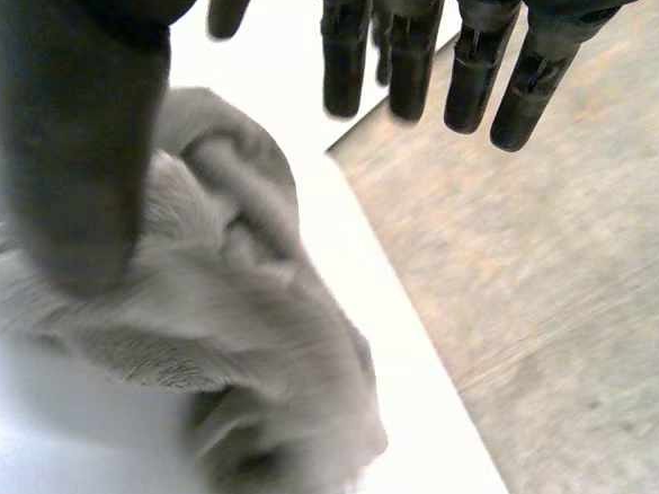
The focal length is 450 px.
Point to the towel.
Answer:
(205, 306)

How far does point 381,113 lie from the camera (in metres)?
0.929

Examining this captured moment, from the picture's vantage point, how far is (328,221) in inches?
27.60

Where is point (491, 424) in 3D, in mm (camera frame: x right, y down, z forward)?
(222, 243, 602)

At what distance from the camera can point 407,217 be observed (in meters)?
0.803

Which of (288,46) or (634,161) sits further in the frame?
(288,46)

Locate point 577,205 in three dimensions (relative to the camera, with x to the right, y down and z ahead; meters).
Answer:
(0.356, -0.059, 0.629)

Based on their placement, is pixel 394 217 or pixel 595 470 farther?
pixel 394 217

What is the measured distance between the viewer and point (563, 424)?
1.807ft

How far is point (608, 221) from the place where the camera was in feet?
1.956

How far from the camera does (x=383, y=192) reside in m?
0.857

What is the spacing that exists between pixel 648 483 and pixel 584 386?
11.4 cm

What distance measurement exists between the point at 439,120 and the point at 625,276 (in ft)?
1.391

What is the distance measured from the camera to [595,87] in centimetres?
66.8

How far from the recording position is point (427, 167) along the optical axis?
81.2 cm

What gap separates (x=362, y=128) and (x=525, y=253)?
0.455 m

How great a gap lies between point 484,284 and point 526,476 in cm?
26.2

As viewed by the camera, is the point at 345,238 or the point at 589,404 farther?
the point at 345,238
